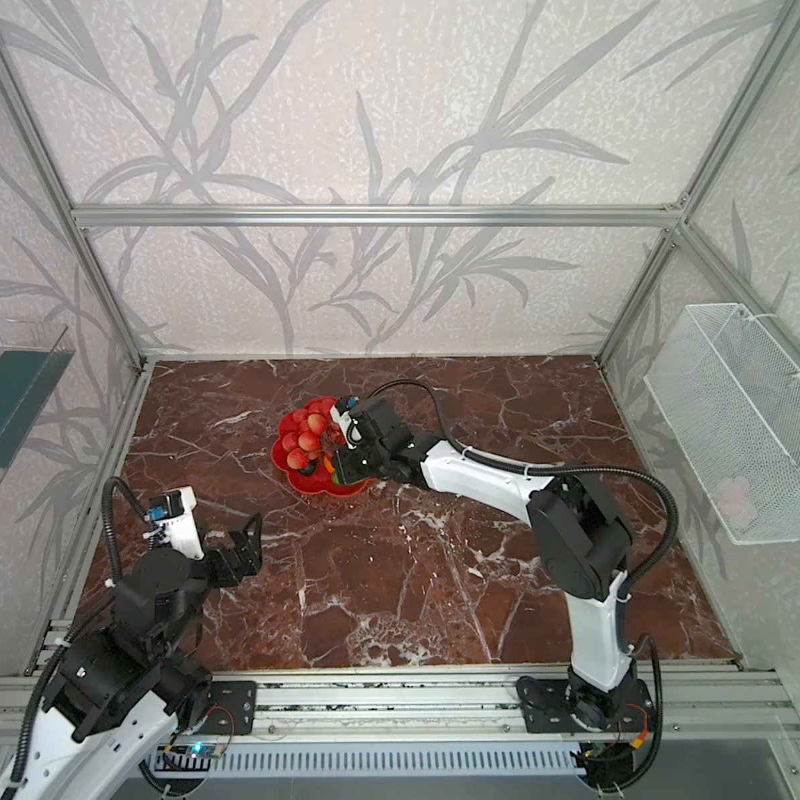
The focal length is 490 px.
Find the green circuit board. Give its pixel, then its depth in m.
(198, 749), 0.720 m
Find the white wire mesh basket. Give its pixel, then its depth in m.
(748, 452), 0.813 m
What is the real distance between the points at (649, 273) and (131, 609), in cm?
114.5
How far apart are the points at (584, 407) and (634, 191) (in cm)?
46.4
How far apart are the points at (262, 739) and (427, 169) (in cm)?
100.0
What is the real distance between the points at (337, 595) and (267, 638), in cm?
13.8
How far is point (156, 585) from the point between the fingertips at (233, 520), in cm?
22.4
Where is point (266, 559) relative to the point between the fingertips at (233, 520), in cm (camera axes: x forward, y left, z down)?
19.6, -1.6, 12.0
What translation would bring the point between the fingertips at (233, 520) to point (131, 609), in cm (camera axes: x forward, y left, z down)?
-22.3, 4.9, 3.6
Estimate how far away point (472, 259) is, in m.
1.076
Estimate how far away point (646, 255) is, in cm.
105.9
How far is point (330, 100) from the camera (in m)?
0.829
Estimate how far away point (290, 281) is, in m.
1.109
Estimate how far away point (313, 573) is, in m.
0.893
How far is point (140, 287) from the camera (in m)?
1.108
